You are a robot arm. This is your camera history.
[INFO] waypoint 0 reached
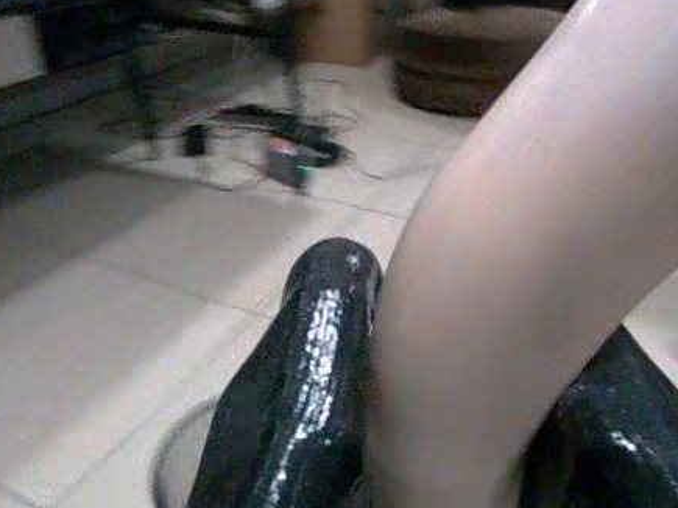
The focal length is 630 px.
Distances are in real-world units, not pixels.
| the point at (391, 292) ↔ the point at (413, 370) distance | 9 mm. |
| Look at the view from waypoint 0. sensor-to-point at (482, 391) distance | 62 mm. |
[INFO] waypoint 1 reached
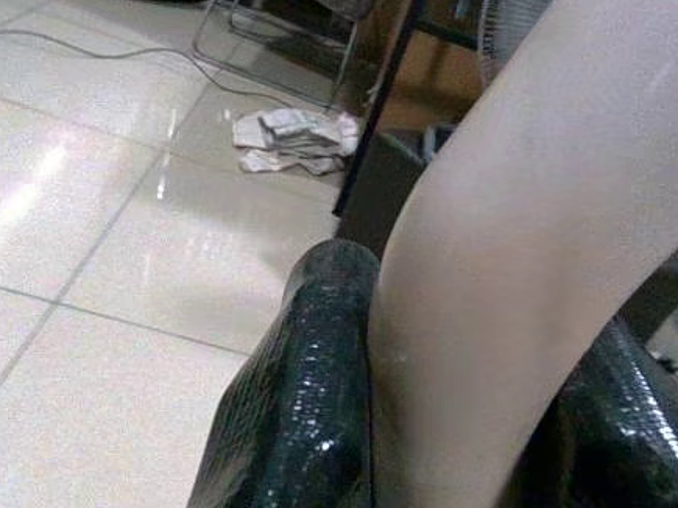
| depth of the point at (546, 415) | 61 mm. |
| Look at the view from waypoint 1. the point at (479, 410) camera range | 62 mm. |
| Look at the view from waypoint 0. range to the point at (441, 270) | 62 mm. |
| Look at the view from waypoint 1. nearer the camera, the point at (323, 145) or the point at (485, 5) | The point at (485, 5). |
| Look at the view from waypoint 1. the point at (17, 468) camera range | 769 mm. |
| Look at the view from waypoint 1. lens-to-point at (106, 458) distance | 804 mm. |
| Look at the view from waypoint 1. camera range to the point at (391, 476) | 71 mm. |
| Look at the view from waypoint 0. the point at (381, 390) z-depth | 70 mm. |
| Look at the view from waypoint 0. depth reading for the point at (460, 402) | 63 mm. |
